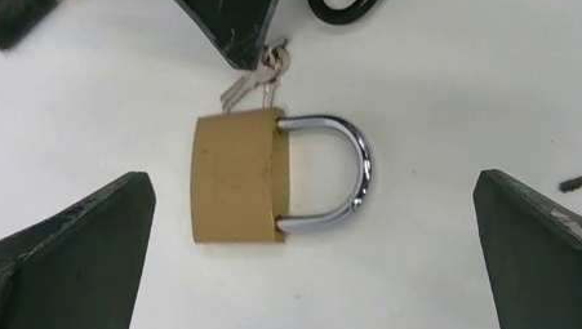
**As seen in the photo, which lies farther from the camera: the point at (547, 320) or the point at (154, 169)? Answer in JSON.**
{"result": "point at (154, 169)"}

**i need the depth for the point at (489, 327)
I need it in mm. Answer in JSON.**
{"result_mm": 228}

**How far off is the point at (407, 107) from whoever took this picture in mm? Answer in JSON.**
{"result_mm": 254}

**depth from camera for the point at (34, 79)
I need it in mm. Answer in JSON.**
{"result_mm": 405}

